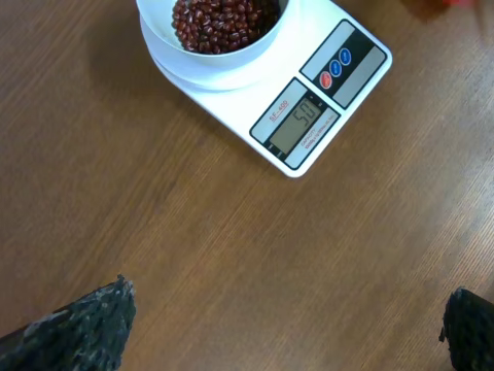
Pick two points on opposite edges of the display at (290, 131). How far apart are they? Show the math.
Real span ≈ 5.1 cm
Edge pixels: (278, 147), (313, 104)
Span in the image = √((313 - 278)² + (147 - 104)²) = 55 px
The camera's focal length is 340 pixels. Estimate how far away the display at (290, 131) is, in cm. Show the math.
Depth = focal length · real span / span in the image = 340 · 5.1 / 55 = 31.5 cm
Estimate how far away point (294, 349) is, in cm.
30.2
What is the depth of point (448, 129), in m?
0.323
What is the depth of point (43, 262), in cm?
31.1
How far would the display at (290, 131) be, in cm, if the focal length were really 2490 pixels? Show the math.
Depth = focal length · real span / span in the image = 2490 · 5.1 / 55 = 230.9 cm
